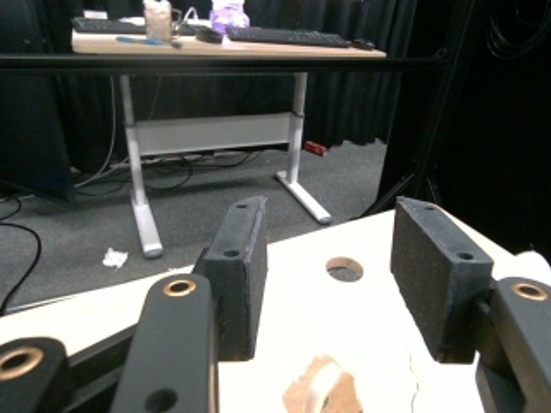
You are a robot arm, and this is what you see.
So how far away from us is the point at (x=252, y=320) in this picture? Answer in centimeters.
8.1
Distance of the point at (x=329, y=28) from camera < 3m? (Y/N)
Y.
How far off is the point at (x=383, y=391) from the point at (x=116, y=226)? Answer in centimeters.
146.9
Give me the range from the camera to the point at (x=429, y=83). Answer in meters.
1.346
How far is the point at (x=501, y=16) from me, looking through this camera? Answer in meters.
1.216
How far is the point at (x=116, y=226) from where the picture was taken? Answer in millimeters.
1593
